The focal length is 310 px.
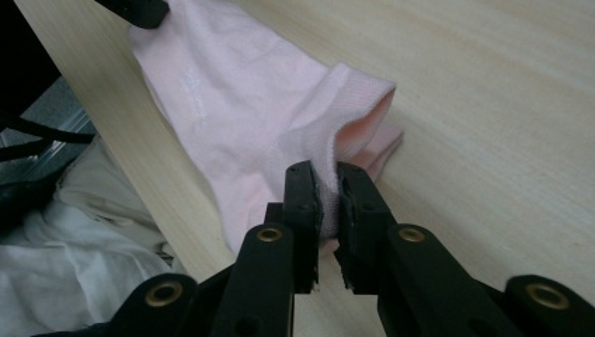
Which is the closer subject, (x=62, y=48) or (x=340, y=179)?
(x=340, y=179)

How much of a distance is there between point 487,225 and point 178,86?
6.45 inches

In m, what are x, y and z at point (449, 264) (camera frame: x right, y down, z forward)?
(0.031, 0.019, 0.061)

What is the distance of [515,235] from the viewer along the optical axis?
0.402ft

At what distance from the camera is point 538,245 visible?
119 millimetres

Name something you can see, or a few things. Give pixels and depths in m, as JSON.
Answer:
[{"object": "ribbed cuff", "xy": [326, 177], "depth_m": 0.094}, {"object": "sock", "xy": [232, 91], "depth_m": 0.139}]

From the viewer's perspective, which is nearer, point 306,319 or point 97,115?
point 306,319

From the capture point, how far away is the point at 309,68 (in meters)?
0.136

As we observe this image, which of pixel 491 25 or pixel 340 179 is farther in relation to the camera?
pixel 491 25

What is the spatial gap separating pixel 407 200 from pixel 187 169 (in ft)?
0.414

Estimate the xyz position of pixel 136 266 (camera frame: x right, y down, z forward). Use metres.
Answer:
(-0.127, 0.077, 0.241)

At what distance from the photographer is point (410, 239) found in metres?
0.070

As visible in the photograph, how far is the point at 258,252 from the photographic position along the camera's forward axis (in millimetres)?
65

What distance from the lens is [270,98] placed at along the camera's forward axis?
0.428 feet

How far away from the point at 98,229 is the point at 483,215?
288 mm

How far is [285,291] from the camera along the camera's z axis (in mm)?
55

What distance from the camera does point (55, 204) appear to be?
0.928 ft

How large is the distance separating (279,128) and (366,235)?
0.203 ft
